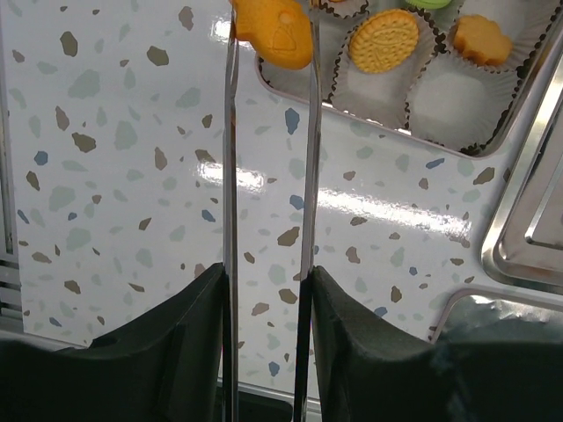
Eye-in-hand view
Say which is nearer to the lens: point (99, 17) or point (26, 153).
=> Point (99, 17) is nearer.
How far back from the lens is point (51, 72), in centimetres?
=> Its depth is about 29.4 centimeters.
I'd like the distance from the camera to point (295, 141). In centimetres, please.
=> Roughly 30.0 centimeters.
What is the distance between the camera and point (502, 289), in centimetres?
=> Estimated at 33.5 centimeters.
Need depth of point (159, 200) from the camera. In centimetres, please.
=> It's roughly 32.8 centimeters from the lens.
need distance point (3, 124) to point (99, 17)
In centimetres, please.
=> ~13.8 centimeters
